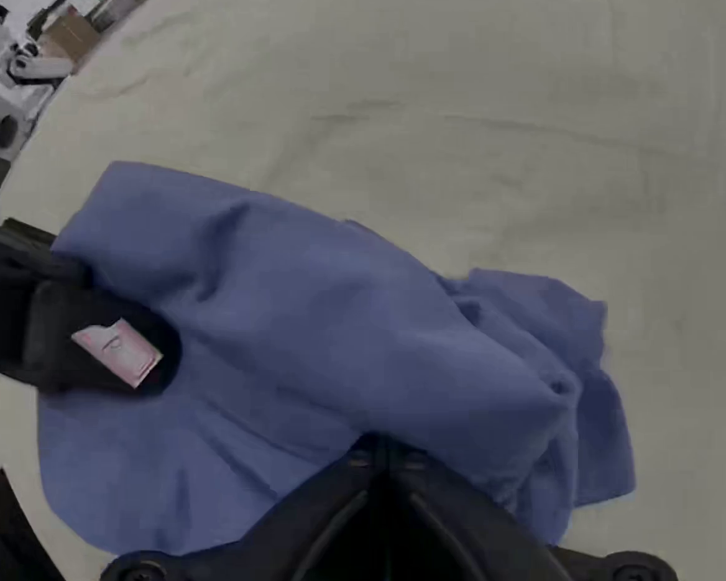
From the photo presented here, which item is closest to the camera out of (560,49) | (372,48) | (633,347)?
(633,347)

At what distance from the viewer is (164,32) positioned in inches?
18.63

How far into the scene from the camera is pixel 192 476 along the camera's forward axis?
120mm

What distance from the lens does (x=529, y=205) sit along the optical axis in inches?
6.07

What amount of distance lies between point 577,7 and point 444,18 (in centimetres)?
11.9

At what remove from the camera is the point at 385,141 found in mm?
194

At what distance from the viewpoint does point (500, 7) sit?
21.8cm

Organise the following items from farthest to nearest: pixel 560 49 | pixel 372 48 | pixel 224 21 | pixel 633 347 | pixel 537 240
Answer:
pixel 224 21 > pixel 372 48 > pixel 560 49 > pixel 537 240 > pixel 633 347

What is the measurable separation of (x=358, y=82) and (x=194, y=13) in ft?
1.67

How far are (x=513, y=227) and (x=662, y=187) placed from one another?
0.09 metres

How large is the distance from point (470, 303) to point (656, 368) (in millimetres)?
89

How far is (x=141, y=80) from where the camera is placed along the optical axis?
39.2 cm

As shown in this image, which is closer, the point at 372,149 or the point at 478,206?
the point at 478,206

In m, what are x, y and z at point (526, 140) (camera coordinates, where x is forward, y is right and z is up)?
(0.167, 0.087, 0.082)

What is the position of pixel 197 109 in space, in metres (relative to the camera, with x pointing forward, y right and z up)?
(0.285, -0.159, 0.170)

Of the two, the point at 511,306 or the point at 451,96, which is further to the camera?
the point at 451,96

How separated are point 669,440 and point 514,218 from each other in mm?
124

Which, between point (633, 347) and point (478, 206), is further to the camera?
point (478, 206)

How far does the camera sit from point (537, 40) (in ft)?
0.63

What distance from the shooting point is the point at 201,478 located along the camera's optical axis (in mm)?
119

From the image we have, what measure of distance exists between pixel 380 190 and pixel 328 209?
0.03m

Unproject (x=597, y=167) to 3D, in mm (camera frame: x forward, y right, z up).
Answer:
(150, 121, 65)

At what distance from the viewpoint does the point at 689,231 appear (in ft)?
0.40
